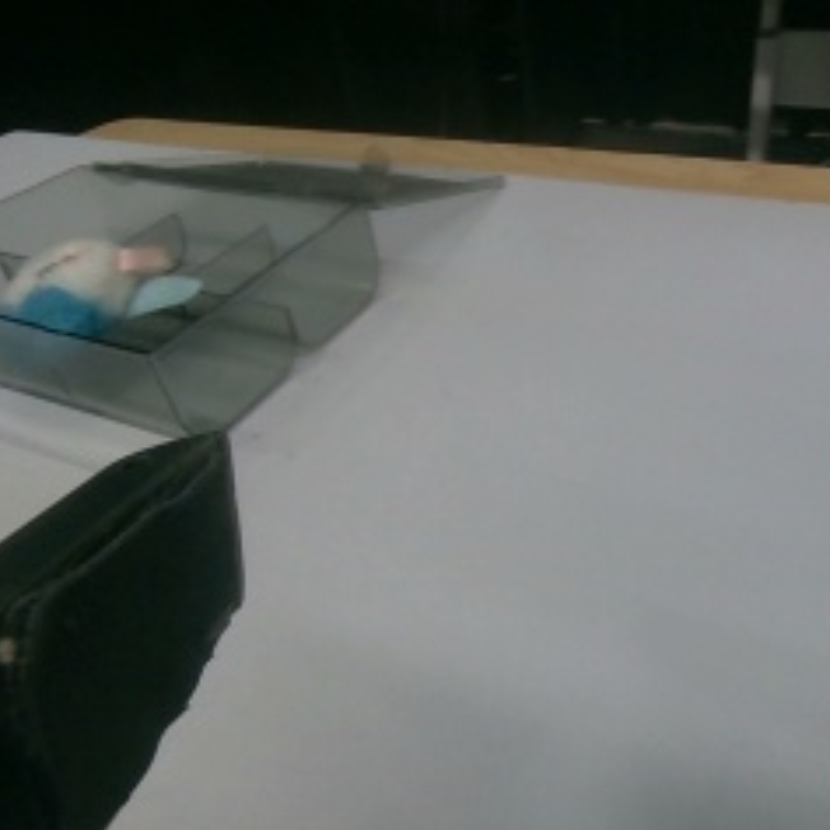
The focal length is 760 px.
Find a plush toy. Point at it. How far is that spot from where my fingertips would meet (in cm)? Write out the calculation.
Where the fingertips would meet: at (591, 464), depth ≈ 11.2 cm
Plush toy: at (92, 285), depth ≈ 28.2 cm
Forward = object depth − fingertip depth = 28.2 − 11.2 = 17.0 cm
Right of the fingertips ≈ -17.2 cm
Down from the fingertips ≈ -5.7 cm
Straight-line distance = √(forward² + right² + down²) = √(17.0² + (-17.2)² + (-5.7)²) = 24.8 cm
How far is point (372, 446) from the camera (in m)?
0.266
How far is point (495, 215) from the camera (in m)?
0.406
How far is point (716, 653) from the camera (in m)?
0.193
